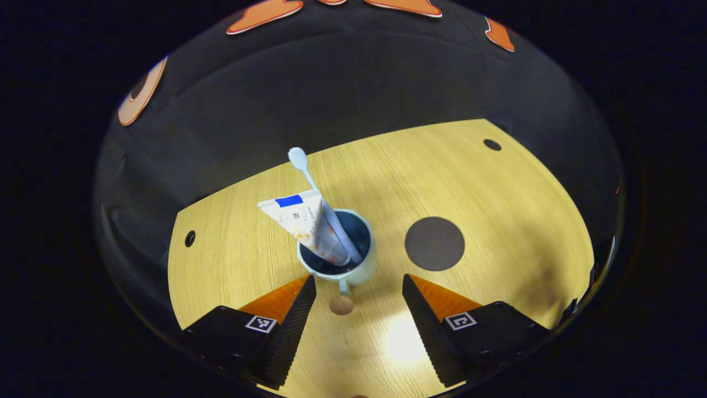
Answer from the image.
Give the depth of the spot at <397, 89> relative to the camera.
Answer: 12.2 inches
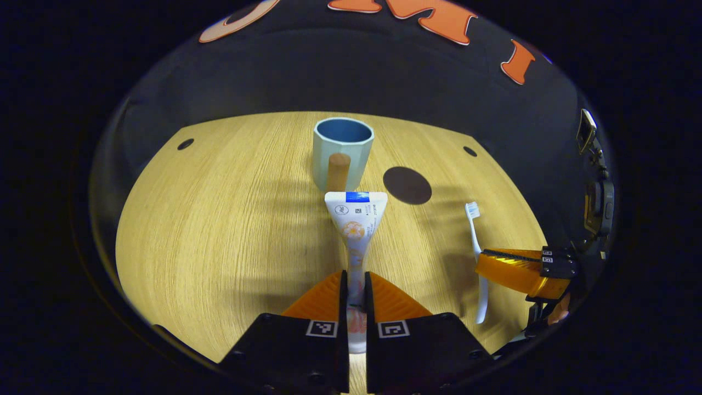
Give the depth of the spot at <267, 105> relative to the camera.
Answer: 14.3 inches
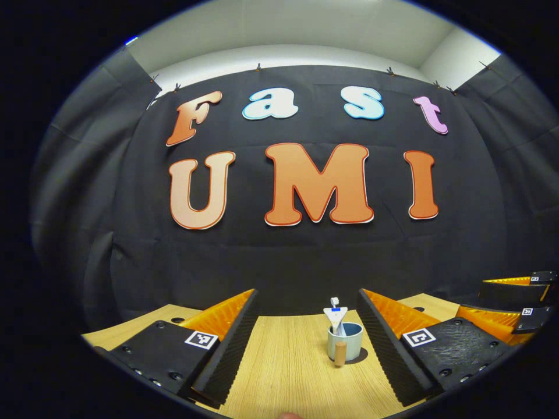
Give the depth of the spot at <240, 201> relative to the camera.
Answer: 24.1 inches
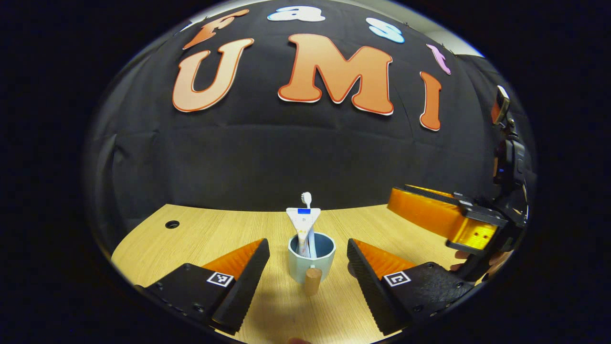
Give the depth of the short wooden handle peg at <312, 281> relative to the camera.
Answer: 6.2 inches
